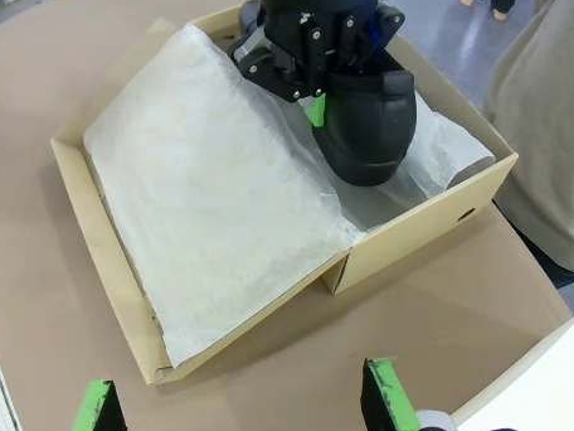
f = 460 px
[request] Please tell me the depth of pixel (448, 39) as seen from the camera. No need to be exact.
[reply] 2.10 m
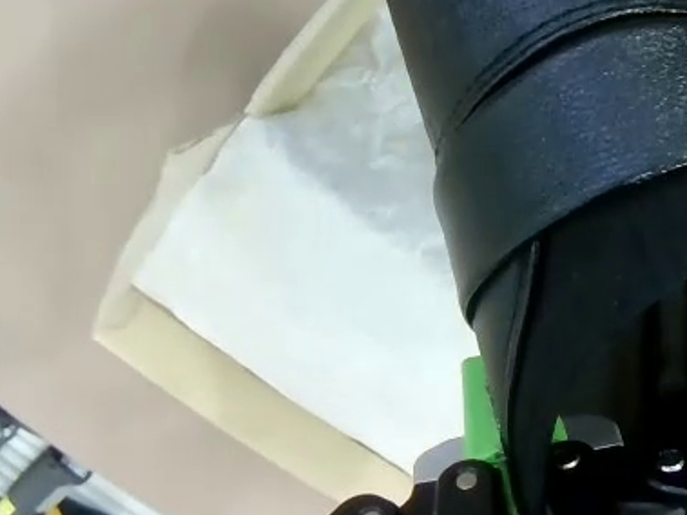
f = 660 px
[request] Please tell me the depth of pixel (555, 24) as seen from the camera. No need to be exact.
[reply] 0.10 m
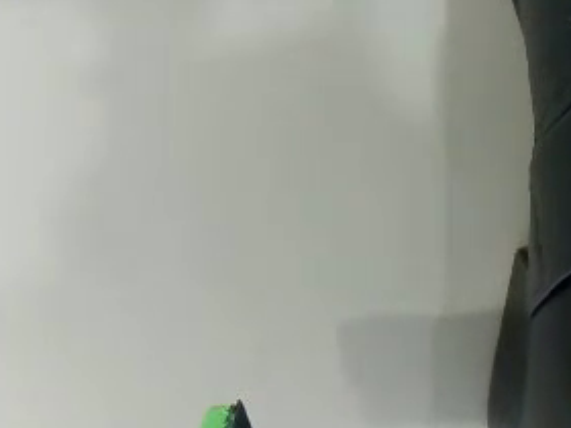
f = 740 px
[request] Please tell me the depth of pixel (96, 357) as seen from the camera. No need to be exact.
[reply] 0.19 m
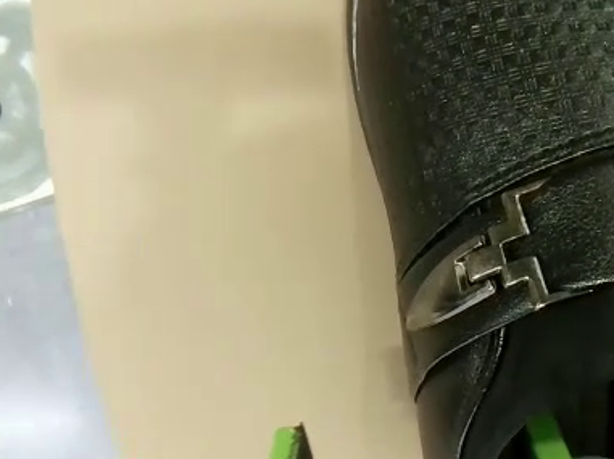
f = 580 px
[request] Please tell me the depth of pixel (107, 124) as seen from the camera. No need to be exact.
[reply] 0.17 m
